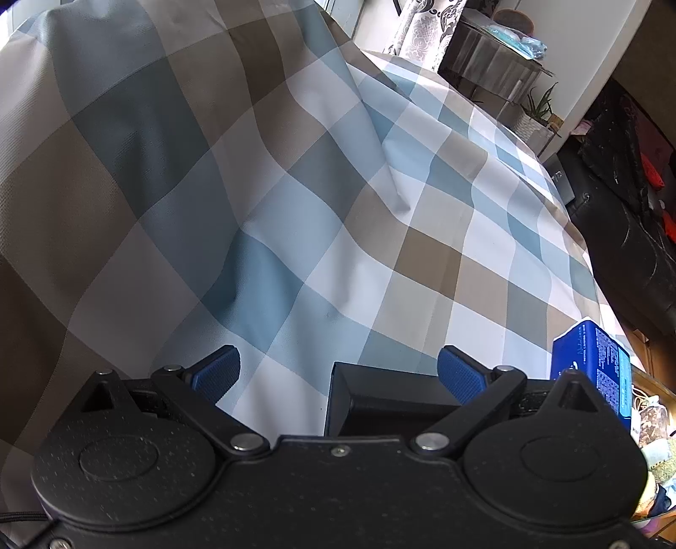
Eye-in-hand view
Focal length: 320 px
What depth would a depth sensor at the camera report for the black box at pixel (380, 400)?
The black box at pixel (380, 400) has a depth from the camera of 15cm.
need distance the surface at (218, 328) to the cloth at pixel (295, 190)
The estimated distance from the cloth at pixel (295, 190) to the surface at (218, 328) is 12cm.
How far is the cloth at pixel (295, 190) from where the picture was taken?
The distance between the lens and the cloth at pixel (295, 190) is 24cm.
Depth estimate for the surface at (77, 215), please.
From where the picture was taken, the surface at (77, 215) is about 9cm away.
Depth reading at the surface at (573, 297)?
The camera's distance to the surface at (573, 297) comes out to 33cm.
If I'm looking through this camera, how far away is the blue package at pixel (592, 362)?
The camera sees the blue package at pixel (592, 362) at a depth of 20cm.
